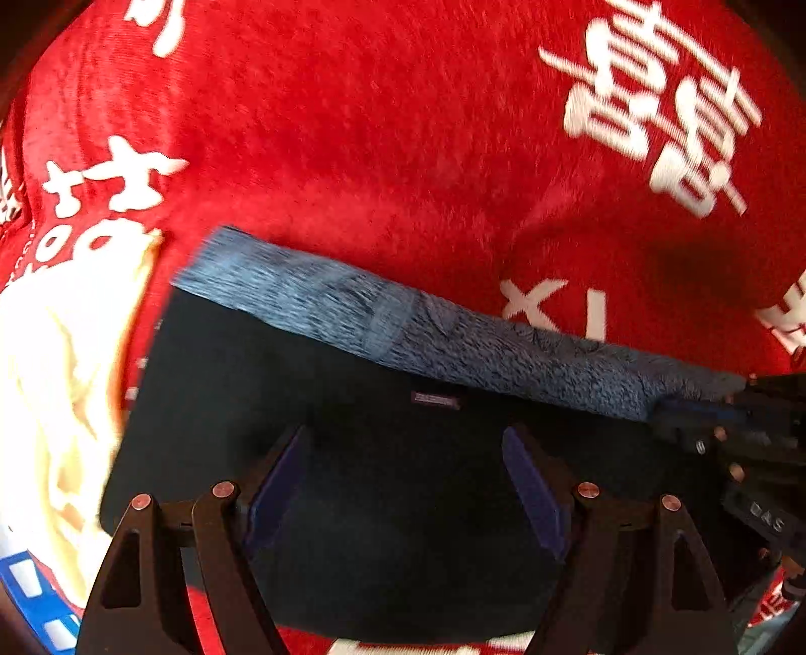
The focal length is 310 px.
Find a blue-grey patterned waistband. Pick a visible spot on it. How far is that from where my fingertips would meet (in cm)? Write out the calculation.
Where the fingertips would meet: at (401, 422), depth ≈ 13.1 cm
Blue-grey patterned waistband: at (390, 324), depth ≈ 13.9 cm
Forward = object depth - fingertip depth = 13.9 - 13.1 = 0.8 cm
Right of the fingertips ≈ -0.5 cm
Down from the fingertips ≈ -4.3 cm
Total distance = √(forward² + right² + down²) = √(0.8² + (-0.5)² + (-4.3)²) = 4.4 cm
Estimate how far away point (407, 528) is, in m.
0.114
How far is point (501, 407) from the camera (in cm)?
13.9
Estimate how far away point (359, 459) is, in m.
0.125
